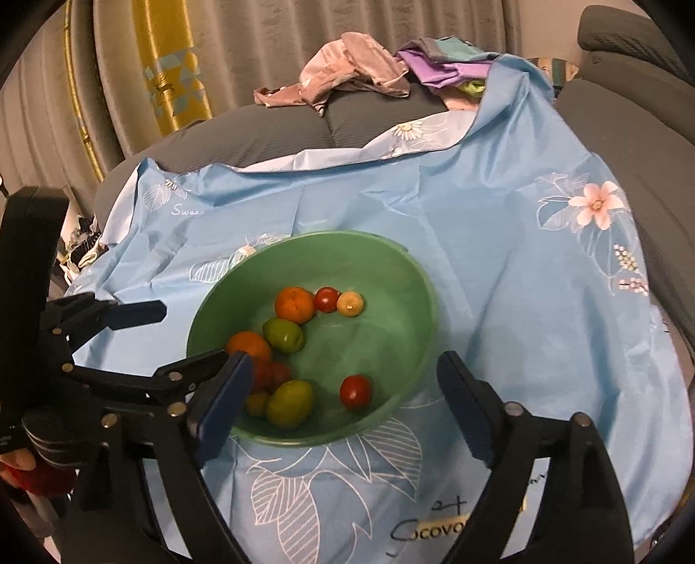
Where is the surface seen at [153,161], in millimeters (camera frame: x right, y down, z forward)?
(-468, -292, 472)

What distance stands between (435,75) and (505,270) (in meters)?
0.438

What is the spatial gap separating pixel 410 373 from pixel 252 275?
0.181 meters

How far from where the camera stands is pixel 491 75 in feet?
1.167

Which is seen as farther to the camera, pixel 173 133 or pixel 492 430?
pixel 173 133

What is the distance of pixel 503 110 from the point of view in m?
0.380

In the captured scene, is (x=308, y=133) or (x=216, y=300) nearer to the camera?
(x=216, y=300)

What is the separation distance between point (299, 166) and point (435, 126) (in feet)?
0.958

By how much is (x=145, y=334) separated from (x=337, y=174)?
0.469 meters

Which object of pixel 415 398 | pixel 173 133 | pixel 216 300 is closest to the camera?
pixel 415 398

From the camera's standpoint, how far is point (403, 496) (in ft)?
0.473

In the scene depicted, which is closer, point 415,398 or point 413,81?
point 415,398

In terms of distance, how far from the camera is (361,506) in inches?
5.68

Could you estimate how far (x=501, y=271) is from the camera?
0.288 m

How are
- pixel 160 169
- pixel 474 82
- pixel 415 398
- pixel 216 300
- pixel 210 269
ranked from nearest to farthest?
pixel 415 398 < pixel 216 300 < pixel 210 269 < pixel 474 82 < pixel 160 169

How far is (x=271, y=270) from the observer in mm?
273

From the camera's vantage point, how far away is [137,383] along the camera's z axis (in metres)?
0.086

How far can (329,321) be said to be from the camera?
0.277 metres

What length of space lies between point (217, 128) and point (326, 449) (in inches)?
26.56

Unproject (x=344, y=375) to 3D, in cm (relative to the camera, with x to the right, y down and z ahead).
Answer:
(-0.3, 8.5, 23.3)

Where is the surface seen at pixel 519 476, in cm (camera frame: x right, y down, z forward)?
(4.3, 4.9, 4.3)

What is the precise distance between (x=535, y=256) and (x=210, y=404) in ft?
1.308

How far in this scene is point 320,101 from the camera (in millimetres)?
500
